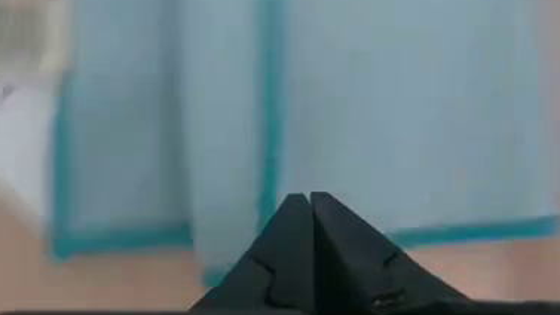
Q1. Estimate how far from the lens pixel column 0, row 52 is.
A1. 5.1 inches.

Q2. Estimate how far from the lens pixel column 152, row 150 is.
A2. 5.8 inches.

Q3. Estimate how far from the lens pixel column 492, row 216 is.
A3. 7.2 inches.

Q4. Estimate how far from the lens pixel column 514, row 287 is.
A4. 7.4 inches.

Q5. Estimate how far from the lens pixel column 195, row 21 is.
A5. 5.9 inches.

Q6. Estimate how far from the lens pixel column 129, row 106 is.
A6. 5.7 inches.

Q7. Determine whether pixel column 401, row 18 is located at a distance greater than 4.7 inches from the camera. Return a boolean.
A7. True

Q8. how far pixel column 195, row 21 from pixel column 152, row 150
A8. 1.7 inches.

